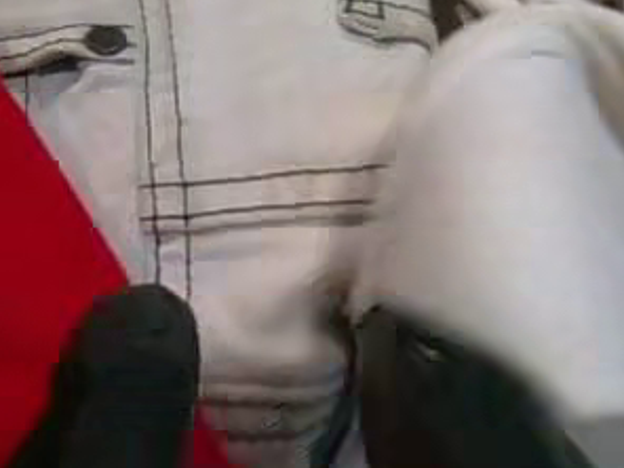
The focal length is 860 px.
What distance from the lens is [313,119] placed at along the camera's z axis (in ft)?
0.44

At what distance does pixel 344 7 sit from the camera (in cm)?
14.6

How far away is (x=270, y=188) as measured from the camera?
0.419 feet

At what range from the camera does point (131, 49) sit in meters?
0.14

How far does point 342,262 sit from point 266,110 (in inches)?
1.10

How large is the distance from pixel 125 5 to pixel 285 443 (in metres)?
0.08

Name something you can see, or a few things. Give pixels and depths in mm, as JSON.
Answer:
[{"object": "white denim garment", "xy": [197, 72], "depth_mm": 140}]

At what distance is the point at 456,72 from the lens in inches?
4.89

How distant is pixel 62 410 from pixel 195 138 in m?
0.07

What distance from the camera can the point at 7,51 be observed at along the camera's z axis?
143mm

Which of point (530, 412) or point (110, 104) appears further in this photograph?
point (110, 104)

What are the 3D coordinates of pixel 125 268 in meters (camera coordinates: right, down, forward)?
(-0.028, 0.005, 0.128)

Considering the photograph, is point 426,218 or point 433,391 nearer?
point 433,391

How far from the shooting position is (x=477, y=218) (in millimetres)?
102

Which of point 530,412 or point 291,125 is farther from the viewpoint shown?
point 291,125

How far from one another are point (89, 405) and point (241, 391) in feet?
0.17

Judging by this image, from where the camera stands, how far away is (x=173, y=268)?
126 mm

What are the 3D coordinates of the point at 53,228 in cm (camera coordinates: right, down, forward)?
(-3.8, -0.1, 12.2)
